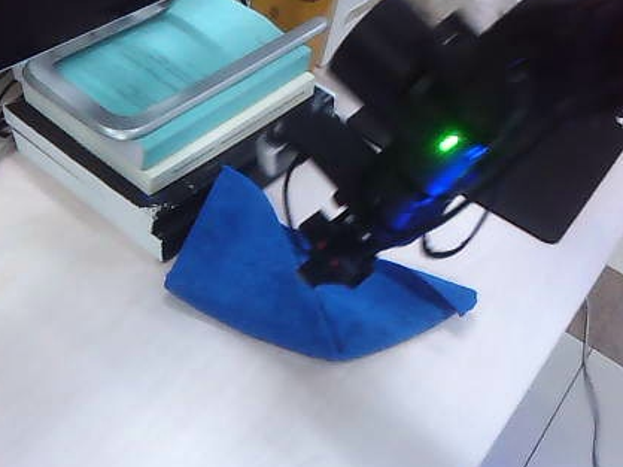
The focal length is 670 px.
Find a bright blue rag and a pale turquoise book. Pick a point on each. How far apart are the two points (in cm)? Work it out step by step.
Bright blue rag: at (234, 272), depth ≈ 61.9 cm
Pale turquoise book: at (148, 63), depth ≈ 66.4 cm
Difference across the image ≈ 22.2 cm
Depth difference = 66.4 - 61.9 = 4.5 cm
Distance = sqrt(difference across the image^2 + depth difference^2) = sqrt(22.2^2 + 4.5^2) = 22.7 cm
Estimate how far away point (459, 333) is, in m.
0.624
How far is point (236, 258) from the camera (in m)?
0.629
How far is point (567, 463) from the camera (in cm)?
143.9
